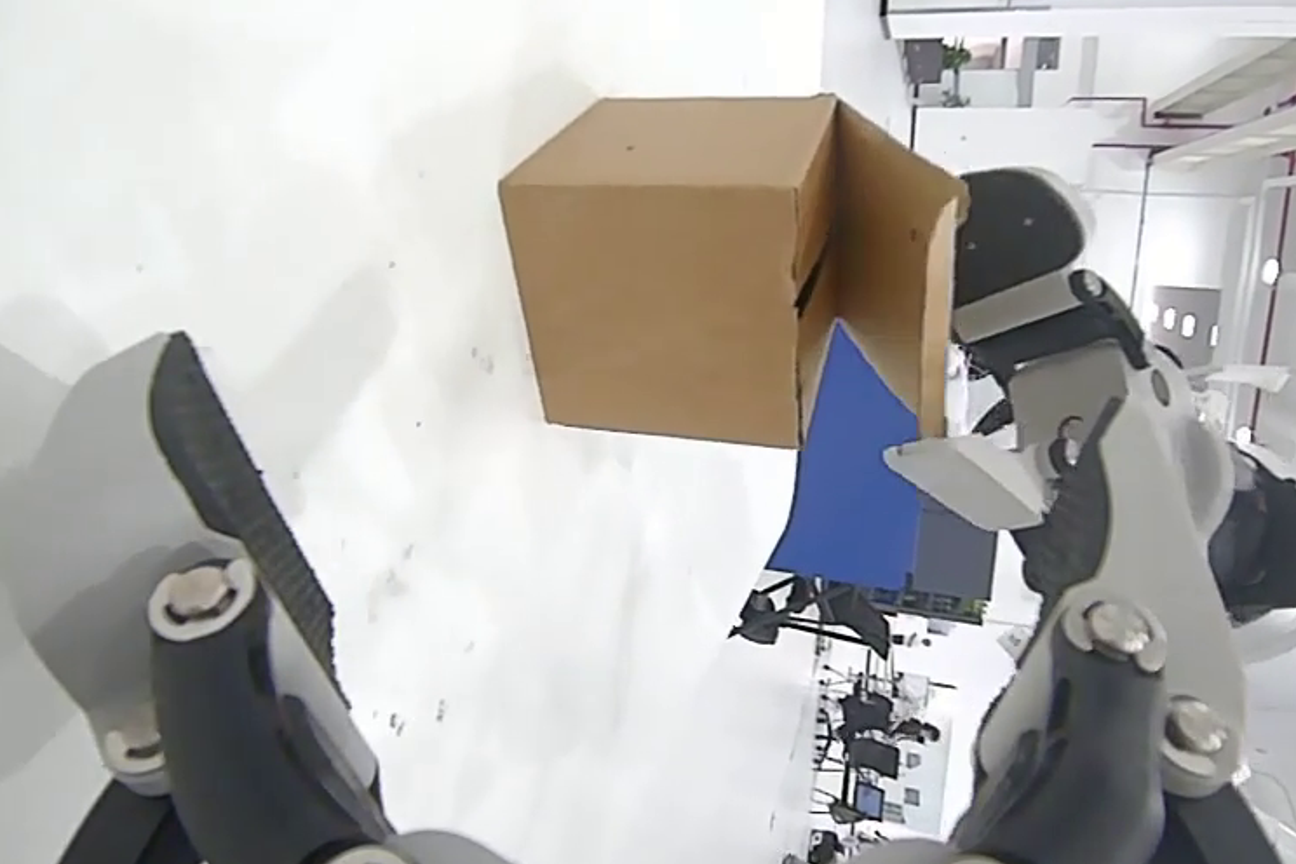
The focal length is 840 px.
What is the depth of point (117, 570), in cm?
7.8
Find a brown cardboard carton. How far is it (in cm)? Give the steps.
Location: (688, 248)
Edge pixels: (515, 276), (951, 269)
Apparent span = √((951 - 515)² + (276 - 269)²) = 436 px
Real span ≈ 11.5 cm
Distance from the camera = focal length × real span / apparent span = 840 × 11.5 / 436 = 22.2 cm
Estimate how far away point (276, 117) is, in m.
0.144
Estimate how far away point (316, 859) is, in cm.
6.2
